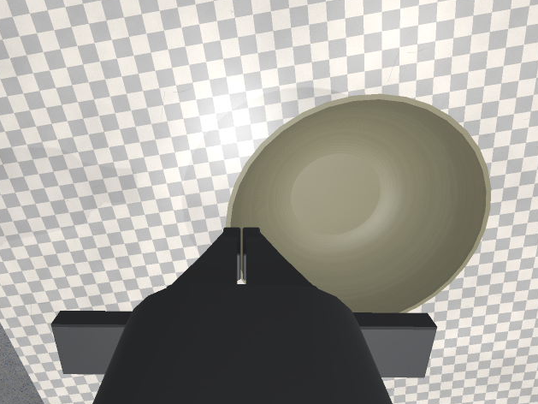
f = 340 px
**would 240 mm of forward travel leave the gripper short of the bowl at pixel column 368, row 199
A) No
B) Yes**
A)

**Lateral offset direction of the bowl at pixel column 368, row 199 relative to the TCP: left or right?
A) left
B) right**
B)

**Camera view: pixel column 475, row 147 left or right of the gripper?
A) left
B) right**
B)

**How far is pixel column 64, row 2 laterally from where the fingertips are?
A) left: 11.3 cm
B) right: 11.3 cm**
A)

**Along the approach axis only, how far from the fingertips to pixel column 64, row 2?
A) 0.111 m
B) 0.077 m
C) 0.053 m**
A)

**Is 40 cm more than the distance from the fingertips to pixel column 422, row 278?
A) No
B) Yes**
B)

